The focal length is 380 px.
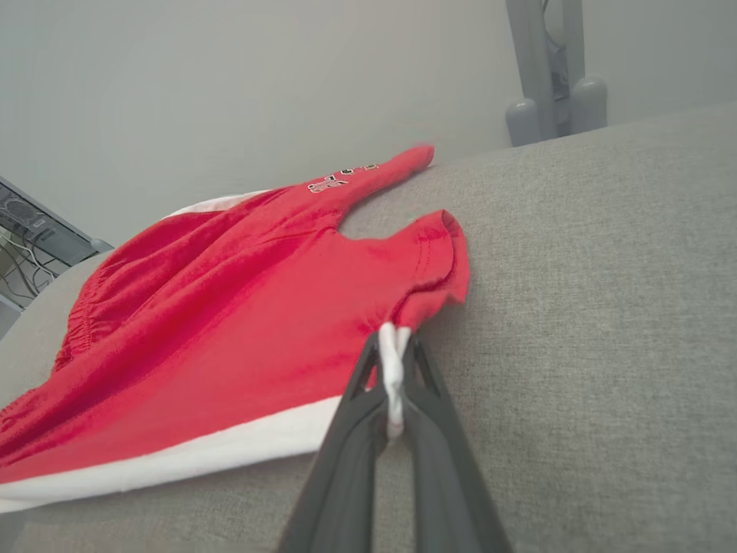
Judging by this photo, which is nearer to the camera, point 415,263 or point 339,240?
point 415,263

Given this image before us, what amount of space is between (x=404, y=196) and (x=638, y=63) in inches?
14.39

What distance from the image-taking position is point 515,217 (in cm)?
20.1

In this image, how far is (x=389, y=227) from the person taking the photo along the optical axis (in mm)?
246

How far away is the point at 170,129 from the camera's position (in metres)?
0.634

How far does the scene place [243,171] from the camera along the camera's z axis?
2.210 feet

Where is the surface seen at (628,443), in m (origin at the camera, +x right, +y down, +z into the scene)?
(0.084, 0.054, 0.112)

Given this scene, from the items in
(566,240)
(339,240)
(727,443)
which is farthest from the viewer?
(339,240)

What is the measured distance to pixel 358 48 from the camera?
1.552 ft

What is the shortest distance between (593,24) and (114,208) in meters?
0.896

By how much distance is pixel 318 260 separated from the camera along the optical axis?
0.243 m

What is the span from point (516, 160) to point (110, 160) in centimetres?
74.2

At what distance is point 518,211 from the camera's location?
20.4 centimetres

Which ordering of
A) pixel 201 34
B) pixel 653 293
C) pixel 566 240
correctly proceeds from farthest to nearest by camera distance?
pixel 201 34
pixel 566 240
pixel 653 293

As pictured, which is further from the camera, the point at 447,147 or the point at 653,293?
the point at 447,147

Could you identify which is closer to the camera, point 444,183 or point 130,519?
point 130,519

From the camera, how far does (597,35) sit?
1.345 feet

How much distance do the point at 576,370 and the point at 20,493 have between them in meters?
0.273

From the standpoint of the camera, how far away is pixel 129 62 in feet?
1.809

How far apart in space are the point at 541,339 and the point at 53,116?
828mm

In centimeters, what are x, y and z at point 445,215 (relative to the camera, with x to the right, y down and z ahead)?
(4.3, -3.4, 21.1)

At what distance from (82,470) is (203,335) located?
9.1cm

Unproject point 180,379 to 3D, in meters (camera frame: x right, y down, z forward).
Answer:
(-0.107, 0.059, 0.217)
